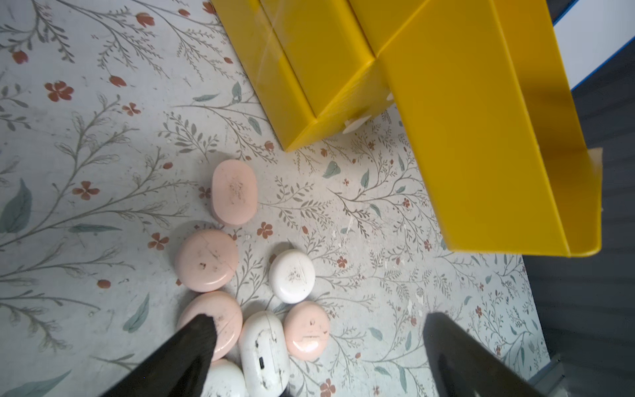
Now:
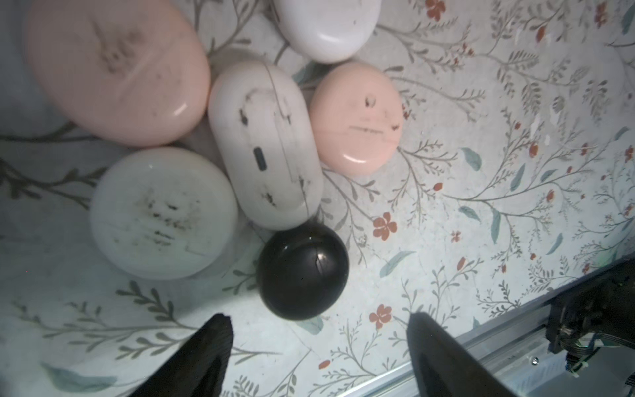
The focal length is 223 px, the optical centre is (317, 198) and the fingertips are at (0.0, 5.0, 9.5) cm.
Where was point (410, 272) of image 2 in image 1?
out of view
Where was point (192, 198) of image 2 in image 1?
[228, 389]
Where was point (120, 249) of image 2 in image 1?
out of view
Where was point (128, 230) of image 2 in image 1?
out of view
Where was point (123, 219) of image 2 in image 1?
out of view
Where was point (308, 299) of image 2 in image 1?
out of view
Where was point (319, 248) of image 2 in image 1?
out of view
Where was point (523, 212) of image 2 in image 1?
[420, 364]
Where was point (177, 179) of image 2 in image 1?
[223, 379]
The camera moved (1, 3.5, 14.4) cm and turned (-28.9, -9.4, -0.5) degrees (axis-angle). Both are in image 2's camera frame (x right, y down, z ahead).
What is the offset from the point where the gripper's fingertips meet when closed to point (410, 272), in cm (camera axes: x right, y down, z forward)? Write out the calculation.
In image 1: out of view, so can't triangulate
Depth by eye ≈ 16.1 cm
Right of the camera ≈ 6.7 cm
Down from the camera ≈ 5.0 cm
From the fingertips = (right, down, depth) − fingertips = (6.7, 5.0, 16.1) − (0.0, 5.0, 9.5) = (6.7, 0.0, 6.6) cm
Between the fingers? no
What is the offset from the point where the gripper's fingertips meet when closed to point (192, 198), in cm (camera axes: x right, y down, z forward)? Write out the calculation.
In image 1: (228, 389)
Lens distortion: small
Without the rotation = (228, 389) rotated by (28.9, 9.4, 0.5) degrees = (282, 240)
Parallax in x = 282 − 192 = 90 px
Pixels from centre = 282 − 317 = -35 px
Depth = (focal length × move right − pixels from centre × move ahead) / parallax = (223 × 1 − (-35) × 14.4) / 90 = (223 − (-504)) / 90 = 727 / 90 = 8.1 cm
Right of the camera = (x − centre x) × depth / focal length = (192 − 317) × 8.1 / 223 = -4.5 cm
Down from the camera = (y − centre y) × depth / focal length = (198 − 198) × 8.1 / 223 = 0.0 cm
From the fingertips = (right, down, depth) − fingertips = (-4.5, 0.0, 8.1) − (0.0, 5.0, 9.5) = (-4.5, -5.0, -1.4) cm
Between the fingers? no
